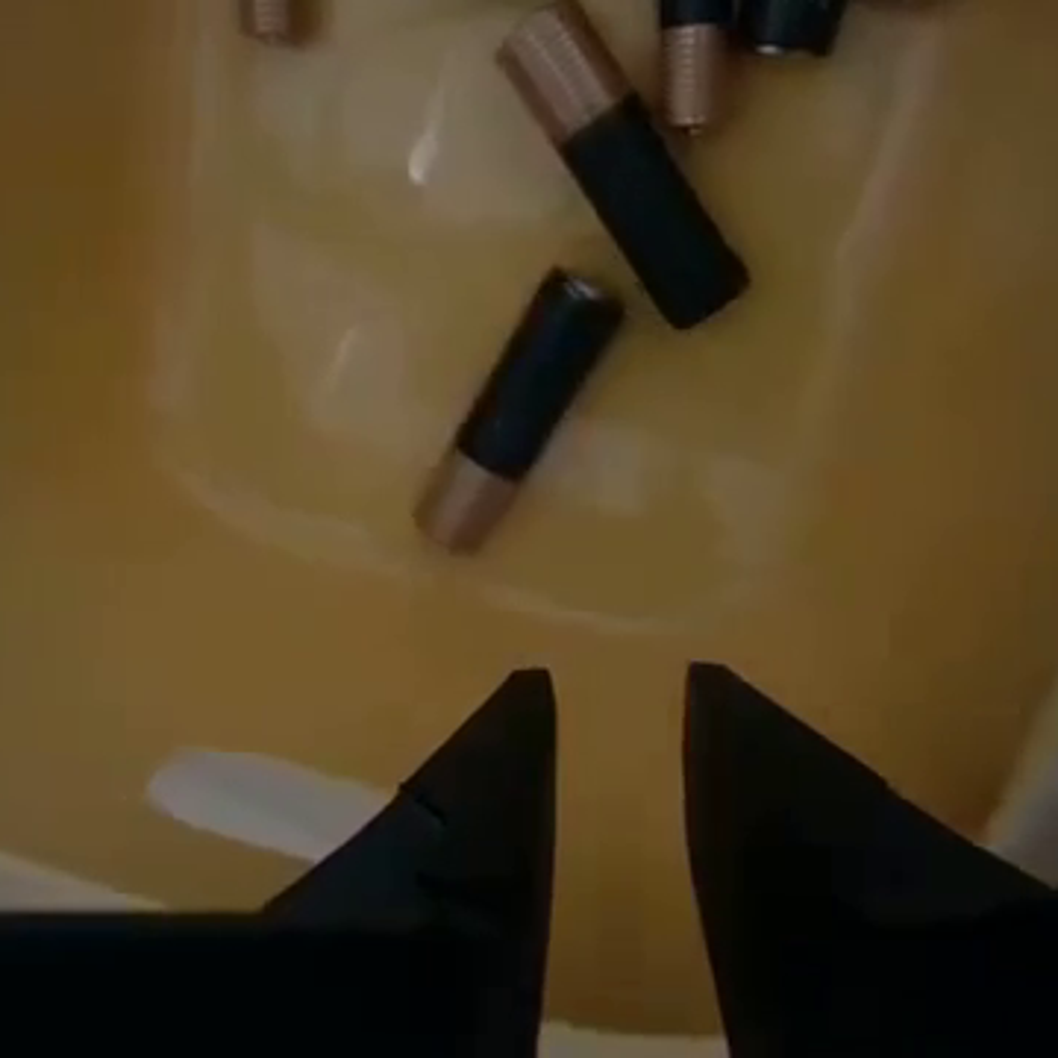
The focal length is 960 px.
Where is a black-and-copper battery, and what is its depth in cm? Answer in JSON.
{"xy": [565, 327], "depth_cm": 14.7}
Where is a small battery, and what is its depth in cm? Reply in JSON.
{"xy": [683, 60], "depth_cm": 13.3}
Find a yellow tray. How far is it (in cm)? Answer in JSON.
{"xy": [239, 233], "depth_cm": 16.4}
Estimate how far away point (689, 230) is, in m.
0.14
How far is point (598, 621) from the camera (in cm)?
17.4
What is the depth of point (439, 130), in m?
0.15
